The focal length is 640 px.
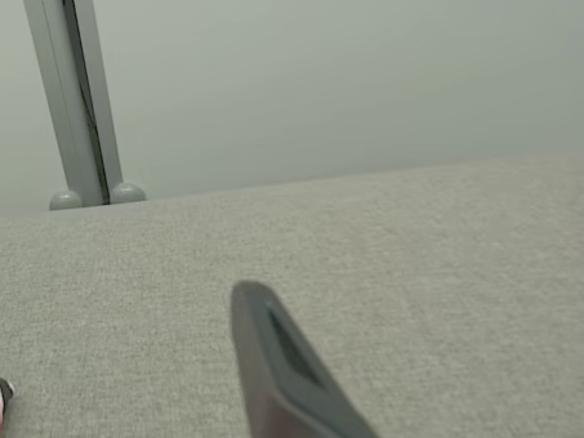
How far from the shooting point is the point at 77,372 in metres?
0.241

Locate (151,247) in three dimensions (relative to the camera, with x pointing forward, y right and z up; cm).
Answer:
(33.7, -7.5, -1.5)

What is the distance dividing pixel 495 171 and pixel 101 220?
0.786 ft

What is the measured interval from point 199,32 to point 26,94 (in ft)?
0.612

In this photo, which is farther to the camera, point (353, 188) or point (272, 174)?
point (272, 174)

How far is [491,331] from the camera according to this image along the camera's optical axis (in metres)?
0.275

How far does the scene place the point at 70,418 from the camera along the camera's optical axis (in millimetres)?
220

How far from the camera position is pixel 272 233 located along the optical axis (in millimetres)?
351

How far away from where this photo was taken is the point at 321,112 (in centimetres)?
68.3

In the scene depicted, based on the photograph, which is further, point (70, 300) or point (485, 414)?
point (70, 300)

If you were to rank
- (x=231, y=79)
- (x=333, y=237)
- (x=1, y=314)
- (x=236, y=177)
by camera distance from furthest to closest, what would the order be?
(x=236, y=177), (x=231, y=79), (x=333, y=237), (x=1, y=314)

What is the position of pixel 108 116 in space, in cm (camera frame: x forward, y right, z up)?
(64.6, -19.0, 11.0)

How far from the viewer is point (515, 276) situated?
311mm

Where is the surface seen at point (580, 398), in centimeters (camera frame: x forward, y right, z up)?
(24.3, 9.6, -6.2)

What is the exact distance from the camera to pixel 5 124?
62.6 cm

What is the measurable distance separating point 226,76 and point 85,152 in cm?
17.0

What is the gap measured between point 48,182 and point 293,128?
0.271m

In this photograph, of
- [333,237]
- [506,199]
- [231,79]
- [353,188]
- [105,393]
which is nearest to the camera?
[105,393]

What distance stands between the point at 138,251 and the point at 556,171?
9.79 inches

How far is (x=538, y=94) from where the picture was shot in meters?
0.709

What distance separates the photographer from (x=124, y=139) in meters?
0.662

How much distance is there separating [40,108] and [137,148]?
0.365 ft

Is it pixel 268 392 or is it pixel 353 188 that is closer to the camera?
pixel 268 392
